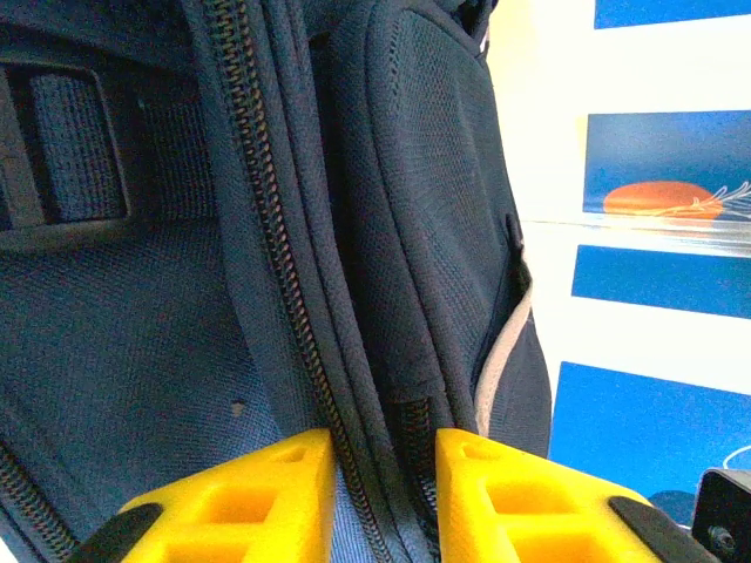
What's the horizontal offset of the zipper near 228,20 from the tool tip in this view?
left 2.6 cm

In the left-right direction, how far is the bag near 262,233 from the fingers?
left 2.2 cm

I'm the arm. In my wrist camera, how far is the bag near 262,233 above or below where I'm pointing?
up 4.3 cm

Forward distance along the gripper's pointing direction, fingertips to the zipper near 228,20?
1.6 cm

In the gripper's camera frame: up or down to point at the zipper near 228,20?
up

